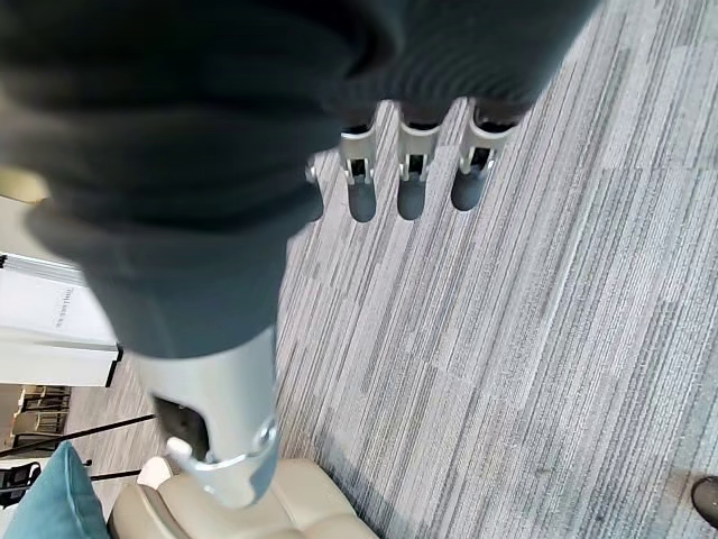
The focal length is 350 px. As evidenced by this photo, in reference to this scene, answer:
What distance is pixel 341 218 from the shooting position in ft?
3.71

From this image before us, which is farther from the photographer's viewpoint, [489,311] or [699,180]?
[489,311]

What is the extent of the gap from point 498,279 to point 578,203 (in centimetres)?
18.7

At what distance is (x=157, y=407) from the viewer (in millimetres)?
79

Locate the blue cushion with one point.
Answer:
[51, 501]

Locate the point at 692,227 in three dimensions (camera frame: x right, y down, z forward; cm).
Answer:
(51.1, -8.7, 51.3)

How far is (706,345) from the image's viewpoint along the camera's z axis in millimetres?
476

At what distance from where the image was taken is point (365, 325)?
959mm

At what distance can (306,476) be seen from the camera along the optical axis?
86.9 centimetres

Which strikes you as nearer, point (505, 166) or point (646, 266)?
point (646, 266)

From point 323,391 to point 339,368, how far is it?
87mm

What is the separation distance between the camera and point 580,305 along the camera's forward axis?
1.961 feet

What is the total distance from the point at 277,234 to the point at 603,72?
33.56 inches

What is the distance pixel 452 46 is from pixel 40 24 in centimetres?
5.6

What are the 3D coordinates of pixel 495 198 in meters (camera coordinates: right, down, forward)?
(0.324, -0.188, 0.754)

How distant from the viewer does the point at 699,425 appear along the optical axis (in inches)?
18.24

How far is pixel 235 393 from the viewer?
0.08 meters

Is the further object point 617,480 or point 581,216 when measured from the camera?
point 581,216
